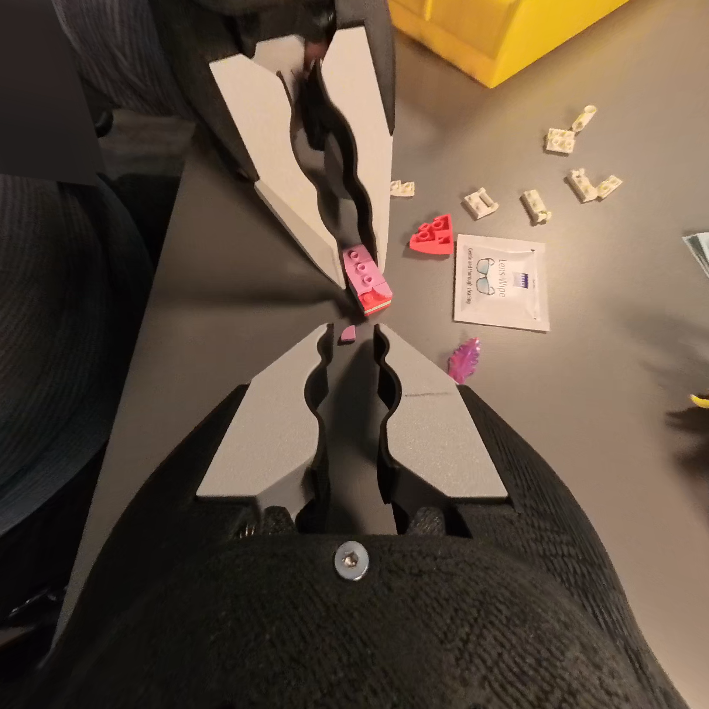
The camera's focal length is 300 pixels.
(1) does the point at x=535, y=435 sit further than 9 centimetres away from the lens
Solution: Yes.
